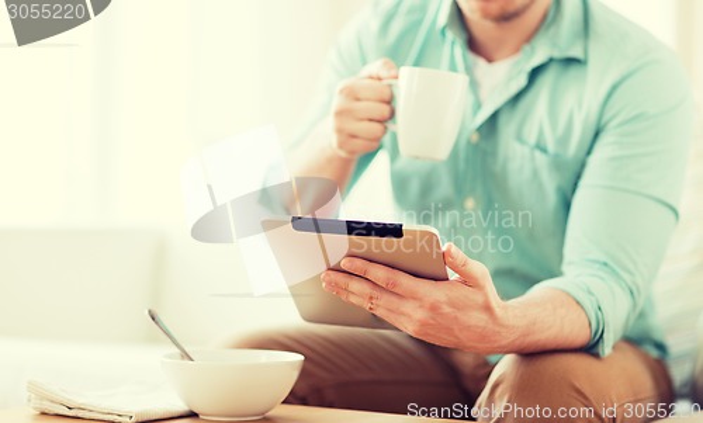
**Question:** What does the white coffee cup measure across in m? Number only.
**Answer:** 0.08

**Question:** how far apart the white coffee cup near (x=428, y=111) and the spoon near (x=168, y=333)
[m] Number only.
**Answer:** 0.46

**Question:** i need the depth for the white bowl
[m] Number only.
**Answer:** 1.60

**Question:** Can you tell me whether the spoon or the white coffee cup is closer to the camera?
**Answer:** spoon

